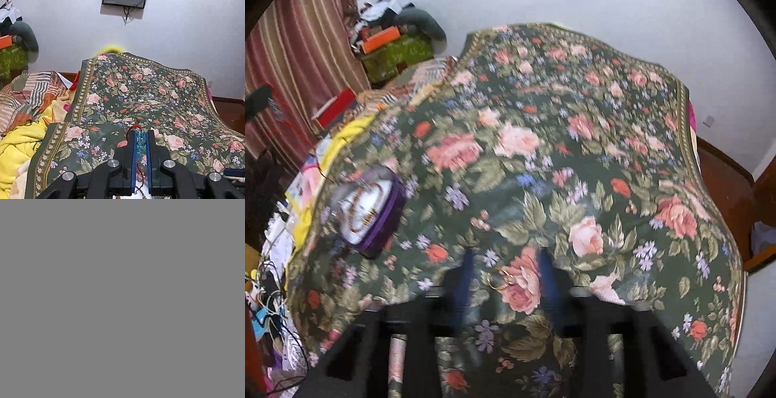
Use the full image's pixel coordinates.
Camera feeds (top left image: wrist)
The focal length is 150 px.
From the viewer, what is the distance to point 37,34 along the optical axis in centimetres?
131.8

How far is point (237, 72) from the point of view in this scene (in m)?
1.59

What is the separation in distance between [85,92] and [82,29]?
104.9cm

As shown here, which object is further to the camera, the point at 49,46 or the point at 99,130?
the point at 49,46

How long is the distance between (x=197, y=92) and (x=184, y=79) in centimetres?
11.3

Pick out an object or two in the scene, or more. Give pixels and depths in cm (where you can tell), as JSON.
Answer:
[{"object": "floral bedspread", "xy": [142, 92], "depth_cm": 66.7}, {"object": "blue-beaded red-cord bracelet", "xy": [140, 142]}]

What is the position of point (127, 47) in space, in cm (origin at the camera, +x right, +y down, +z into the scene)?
(3.9, -53.9, 146.2)

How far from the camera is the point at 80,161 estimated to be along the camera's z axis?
286mm

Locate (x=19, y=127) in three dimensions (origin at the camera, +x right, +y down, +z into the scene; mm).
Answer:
(-328, 88, 374)

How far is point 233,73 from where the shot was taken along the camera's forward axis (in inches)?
62.81

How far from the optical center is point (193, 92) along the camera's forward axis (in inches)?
30.51

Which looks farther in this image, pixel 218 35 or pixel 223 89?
pixel 223 89

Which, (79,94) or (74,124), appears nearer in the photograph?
(74,124)

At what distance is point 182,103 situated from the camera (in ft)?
2.28

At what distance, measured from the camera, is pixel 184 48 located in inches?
57.20

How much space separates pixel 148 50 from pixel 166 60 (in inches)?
9.36

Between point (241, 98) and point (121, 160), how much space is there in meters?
2.59

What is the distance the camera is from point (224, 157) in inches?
12.15
